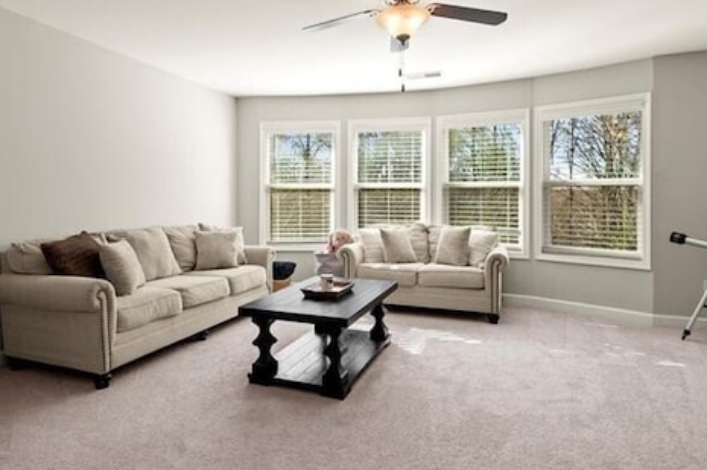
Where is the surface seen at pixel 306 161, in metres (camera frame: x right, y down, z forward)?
(-0.67, -1.03, 6.46)

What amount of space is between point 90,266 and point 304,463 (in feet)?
7.64

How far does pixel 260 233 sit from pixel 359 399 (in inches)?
153

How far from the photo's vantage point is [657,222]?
4.87m

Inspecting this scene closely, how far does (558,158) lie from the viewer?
545 cm

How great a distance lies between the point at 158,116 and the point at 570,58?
14.3 feet

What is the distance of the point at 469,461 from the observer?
2.34 metres

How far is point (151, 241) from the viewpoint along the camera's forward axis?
426 cm

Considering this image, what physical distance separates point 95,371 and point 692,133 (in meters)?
5.60

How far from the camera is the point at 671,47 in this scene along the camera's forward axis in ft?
14.7

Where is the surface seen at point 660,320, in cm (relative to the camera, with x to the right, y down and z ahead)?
(303, 83, 488)

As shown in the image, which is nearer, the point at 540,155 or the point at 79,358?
the point at 79,358

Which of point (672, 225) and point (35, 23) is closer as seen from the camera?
point (35, 23)

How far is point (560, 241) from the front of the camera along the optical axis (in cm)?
551

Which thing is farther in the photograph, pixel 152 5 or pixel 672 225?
pixel 672 225

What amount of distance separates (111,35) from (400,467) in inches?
158

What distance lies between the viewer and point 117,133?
449 centimetres

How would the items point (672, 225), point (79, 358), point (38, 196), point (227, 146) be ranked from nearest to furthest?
point (79, 358) → point (38, 196) → point (672, 225) → point (227, 146)

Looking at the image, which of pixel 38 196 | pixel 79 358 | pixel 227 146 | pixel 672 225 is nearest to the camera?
pixel 79 358

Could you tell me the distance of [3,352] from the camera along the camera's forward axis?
3406mm

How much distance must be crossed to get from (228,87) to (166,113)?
0.99m

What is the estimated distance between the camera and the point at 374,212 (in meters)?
6.38

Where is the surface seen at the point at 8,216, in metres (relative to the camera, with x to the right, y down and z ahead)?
(-2.68, -0.14, 3.48)
